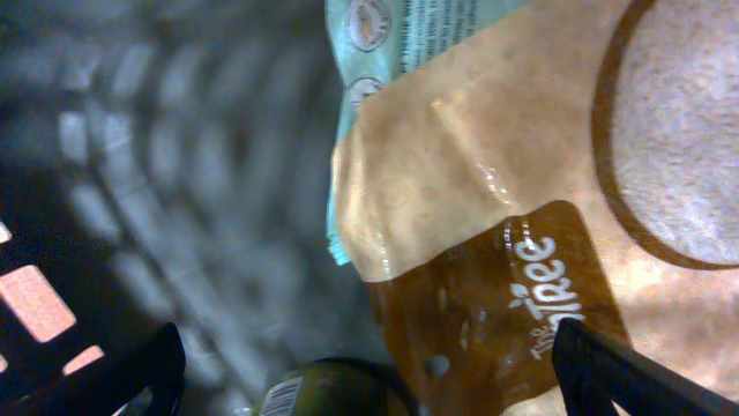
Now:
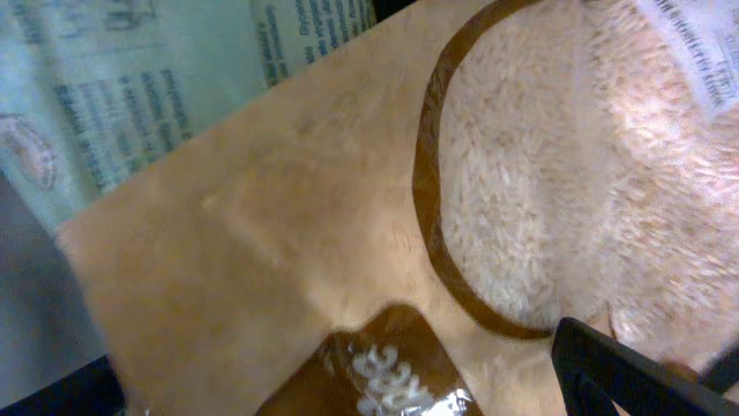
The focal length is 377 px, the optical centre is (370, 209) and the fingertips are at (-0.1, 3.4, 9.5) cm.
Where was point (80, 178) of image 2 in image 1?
[394, 46]
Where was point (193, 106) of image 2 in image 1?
[481, 11]
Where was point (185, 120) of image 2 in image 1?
[473, 20]
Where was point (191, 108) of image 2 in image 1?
[479, 12]
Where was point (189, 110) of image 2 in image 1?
[478, 13]
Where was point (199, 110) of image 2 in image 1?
[484, 14]
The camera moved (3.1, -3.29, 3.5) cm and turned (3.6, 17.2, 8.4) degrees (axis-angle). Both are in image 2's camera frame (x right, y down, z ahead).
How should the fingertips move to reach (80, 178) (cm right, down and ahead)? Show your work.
Same point in image 1: (394, 46)
Lens distortion: small
With the camera's turn undone = (394, 46) rotated by (-3.6, -17.2, -8.4) degrees = (257, 75)
Disparity in x = 257 - 80 = 177 px
Pixels from centre = 257 - 370 = -113 px
Depth = (focal length · move right - pixels from centre · move ahead) / disparity = (377 · 3.1 - (-113) · 3.5) / 177 = (1168.7 - (-395.5)) / 177 = 1564.2 / 177 = 8.8 cm
Right of the camera ≈ -6.9 cm
Down from the camera ≈ -0.7 cm
Offset = (right, down, depth) - fingertips = (-6.9, -0.7, 8.8) - (-0.1, 3.4, 9.5) = (-6.8, -4.1, -0.7) cm
Is that point where the fingertips would close? no
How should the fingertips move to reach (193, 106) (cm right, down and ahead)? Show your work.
Same point in image 1: (481, 11)
Lens distortion: small
With the camera's turn undone = (481, 11) rotated by (-3.6, -17.2, -8.4) degrees = (337, 41)
Disparity in x = 337 - 193 = 144 px
Pixels from centre = 337 - 370 = -33 px
Depth = (focal length · move right - pixels from centre · move ahead) / disparity = (377 · 3.1 - (-33) · 3.5) / 144 = (1168.7 - (-115.5)) / 144 = 1284.2 / 144 = 8.9 cm
Right of the camera = (x - centre x) · depth / focal length = (193 - 370) · 8.9 / 377 = -4.2 cm
Down from the camera = (y - centre y) · depth / focal length = (106 - 209) · 8.9 / 377 = -2.4 cm
Offset = (right, down, depth) - fingertips = (-4.2, -2.4, 8.9) - (-0.1, 3.4, 9.5) = (-4.1, -5.8, -0.6) cm
Is that point where the fingertips would close? no
